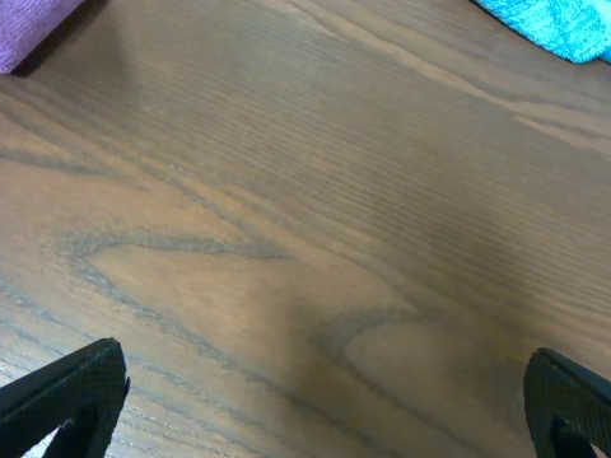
Operator: What distance separates the cloth seen at column 584, row 29 from the camera, in cm? Answer in JSON.
Robot: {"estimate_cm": 34.5}
Operator: The gripper needs to line up with the cloth seen at column 584, row 29; what side-to-side move does that take, in cm? Answer in JSON. Count right as positive.
Robot: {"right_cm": 21.9}
Operator: Going by the picture from the wrist, should the gripper shift up or shift down to point at the cloth seen at column 584, row 29? Answer in JSON.
Robot: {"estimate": "up"}
